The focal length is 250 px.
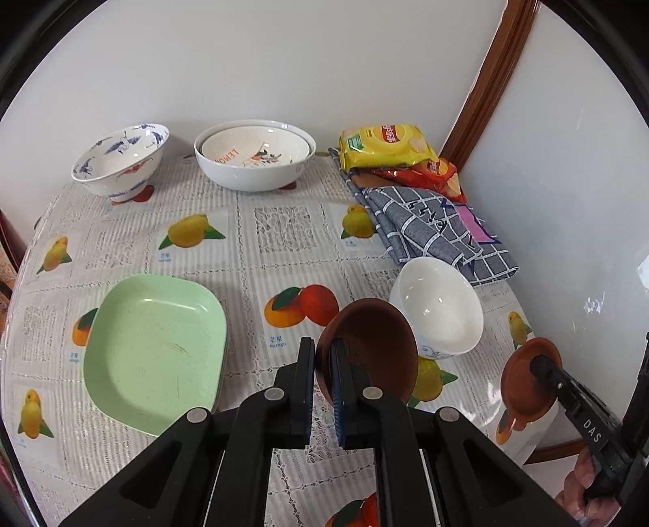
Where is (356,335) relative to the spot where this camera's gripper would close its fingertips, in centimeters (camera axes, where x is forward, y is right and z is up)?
(1.9, 2.2, 0.3)

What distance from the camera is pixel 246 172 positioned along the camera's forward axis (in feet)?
0.970

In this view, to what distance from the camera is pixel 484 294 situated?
1.191 feet

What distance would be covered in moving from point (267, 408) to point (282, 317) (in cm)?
19.8

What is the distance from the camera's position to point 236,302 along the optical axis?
26.0 cm

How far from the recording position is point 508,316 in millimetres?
354

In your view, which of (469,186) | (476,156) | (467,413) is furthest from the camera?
(469,186)

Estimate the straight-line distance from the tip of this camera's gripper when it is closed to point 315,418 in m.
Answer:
0.126

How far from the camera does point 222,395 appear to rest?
8.07 inches

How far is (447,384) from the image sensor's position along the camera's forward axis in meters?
0.260

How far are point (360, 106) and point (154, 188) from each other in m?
0.440

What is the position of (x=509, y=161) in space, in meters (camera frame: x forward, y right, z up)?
(0.433, 0.467, 0.300)

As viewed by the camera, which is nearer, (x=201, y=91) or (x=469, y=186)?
(x=201, y=91)

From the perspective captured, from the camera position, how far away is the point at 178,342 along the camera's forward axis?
0.679 feet

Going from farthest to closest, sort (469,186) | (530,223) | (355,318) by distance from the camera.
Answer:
(469,186) > (530,223) > (355,318)

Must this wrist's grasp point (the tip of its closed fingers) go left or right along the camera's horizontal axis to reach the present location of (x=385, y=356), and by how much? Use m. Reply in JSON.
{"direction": "right", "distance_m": 0.039}

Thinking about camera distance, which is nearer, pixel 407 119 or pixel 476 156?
pixel 407 119

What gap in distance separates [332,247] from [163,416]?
283mm

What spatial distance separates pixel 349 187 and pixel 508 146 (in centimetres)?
44.7

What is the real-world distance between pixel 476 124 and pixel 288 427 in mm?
743

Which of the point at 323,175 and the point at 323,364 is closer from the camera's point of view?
the point at 323,364

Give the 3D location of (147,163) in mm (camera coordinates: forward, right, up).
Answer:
(267, -249, 171)

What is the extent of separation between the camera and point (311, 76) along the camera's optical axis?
0.356 metres

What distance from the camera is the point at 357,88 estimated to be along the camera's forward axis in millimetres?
399

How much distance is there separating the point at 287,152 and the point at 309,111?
0.120m

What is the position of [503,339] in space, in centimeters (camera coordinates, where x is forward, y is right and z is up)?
(32.3, 30.0, -9.4)

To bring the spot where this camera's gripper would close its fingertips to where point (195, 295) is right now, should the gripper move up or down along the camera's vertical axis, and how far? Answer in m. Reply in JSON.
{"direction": "up", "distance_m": 0.023}
